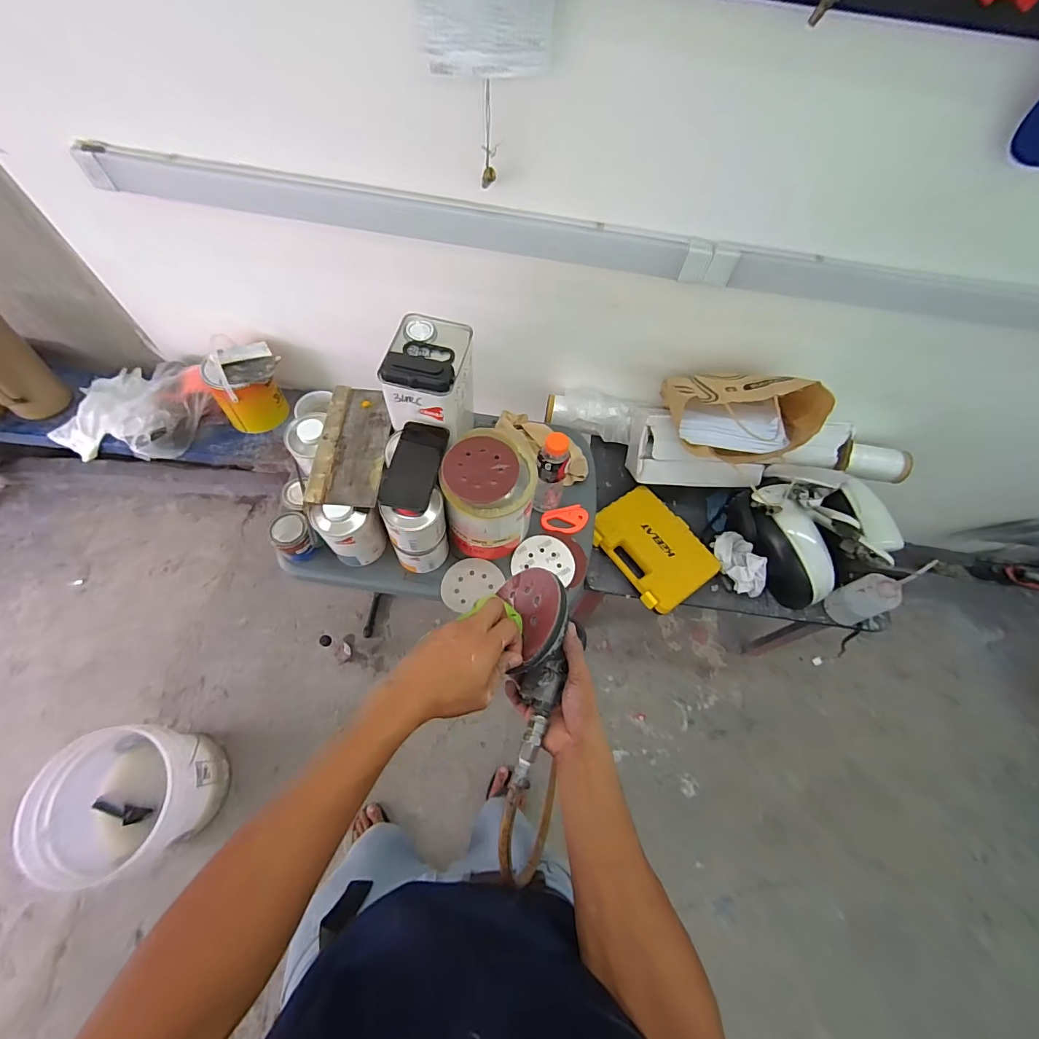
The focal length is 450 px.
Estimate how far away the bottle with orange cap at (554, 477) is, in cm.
86.2
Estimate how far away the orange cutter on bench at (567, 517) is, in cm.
93.7
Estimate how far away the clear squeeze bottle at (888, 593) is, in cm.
95.2
